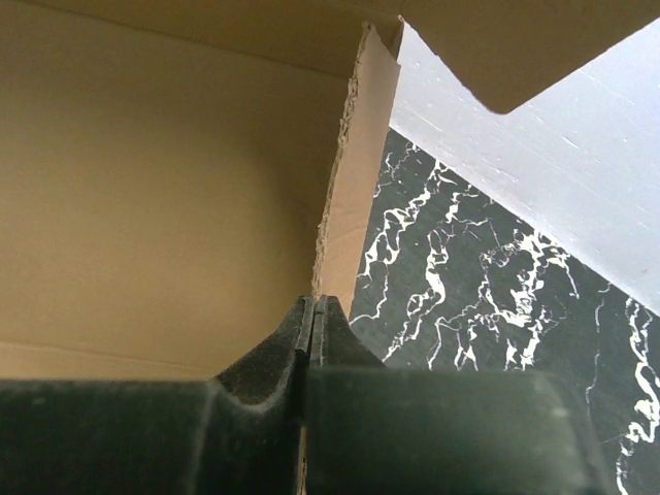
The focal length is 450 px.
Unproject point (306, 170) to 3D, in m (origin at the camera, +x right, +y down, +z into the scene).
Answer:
(-0.011, -0.036, 0.210)

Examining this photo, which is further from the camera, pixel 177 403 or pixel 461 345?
pixel 461 345

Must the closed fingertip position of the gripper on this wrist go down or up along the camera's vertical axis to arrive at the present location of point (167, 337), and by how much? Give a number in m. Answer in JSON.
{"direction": "down", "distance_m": 0.025}

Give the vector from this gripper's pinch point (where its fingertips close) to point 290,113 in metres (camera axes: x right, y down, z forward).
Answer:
(-0.014, -0.081, 0.060)

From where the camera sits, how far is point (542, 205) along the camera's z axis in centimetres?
49.9

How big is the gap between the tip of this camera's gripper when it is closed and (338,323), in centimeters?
3.6

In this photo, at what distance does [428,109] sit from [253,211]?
14.40 inches

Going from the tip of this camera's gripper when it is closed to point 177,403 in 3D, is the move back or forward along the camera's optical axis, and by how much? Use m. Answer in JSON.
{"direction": "back", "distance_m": 0.117}

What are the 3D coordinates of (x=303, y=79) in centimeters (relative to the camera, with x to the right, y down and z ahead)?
(-1.2, -7.8, 20.8)

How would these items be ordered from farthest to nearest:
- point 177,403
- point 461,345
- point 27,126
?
point 461,345, point 27,126, point 177,403

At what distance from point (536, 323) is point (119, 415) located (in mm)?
435

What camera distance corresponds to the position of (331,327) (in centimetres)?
10.9

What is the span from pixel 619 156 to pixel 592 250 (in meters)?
0.11

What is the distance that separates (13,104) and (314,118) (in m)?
0.14

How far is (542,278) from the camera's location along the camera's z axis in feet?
1.49

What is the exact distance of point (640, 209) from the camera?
0.45 metres

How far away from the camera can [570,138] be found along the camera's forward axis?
17.72 inches

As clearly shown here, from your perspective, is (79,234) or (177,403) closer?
(177,403)

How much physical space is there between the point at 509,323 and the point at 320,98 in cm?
28.7

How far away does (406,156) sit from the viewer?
51.2 centimetres

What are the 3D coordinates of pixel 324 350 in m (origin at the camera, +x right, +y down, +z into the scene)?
(-0.001, 0.022, 0.094)

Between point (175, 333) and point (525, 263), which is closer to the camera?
point (175, 333)

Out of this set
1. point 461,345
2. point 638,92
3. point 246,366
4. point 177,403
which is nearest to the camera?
point 177,403

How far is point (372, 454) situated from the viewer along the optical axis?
0.03 meters

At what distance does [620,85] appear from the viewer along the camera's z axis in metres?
0.41

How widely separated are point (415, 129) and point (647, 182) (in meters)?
0.25

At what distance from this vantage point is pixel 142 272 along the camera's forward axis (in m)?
0.22
